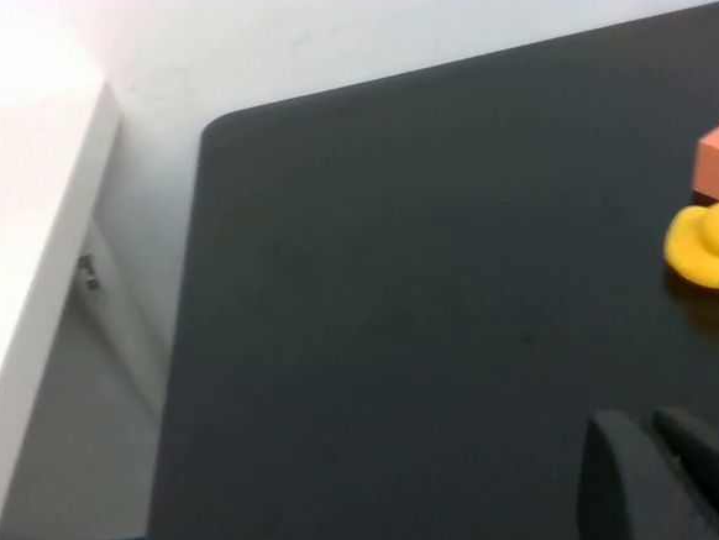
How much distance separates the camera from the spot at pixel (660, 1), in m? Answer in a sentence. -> Measured from the camera, the spot at pixel (660, 1) is 0.651 m away.
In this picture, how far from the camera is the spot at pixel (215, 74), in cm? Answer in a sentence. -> From where the picture was taken, the spot at pixel (215, 74) is about 67.4 cm away.
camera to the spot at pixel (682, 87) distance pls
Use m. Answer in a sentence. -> From where the picture was taken, the spot at pixel (682, 87) is about 0.561 m away.
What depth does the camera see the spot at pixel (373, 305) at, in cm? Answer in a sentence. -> From the viewpoint of this photo, the spot at pixel (373, 305) is 44.6 cm away.
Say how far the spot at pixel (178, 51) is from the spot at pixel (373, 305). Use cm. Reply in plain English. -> Straight-line distance, the spot at pixel (178, 51) to the spot at pixel (373, 305): 34.4 cm.
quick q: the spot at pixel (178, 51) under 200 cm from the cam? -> yes
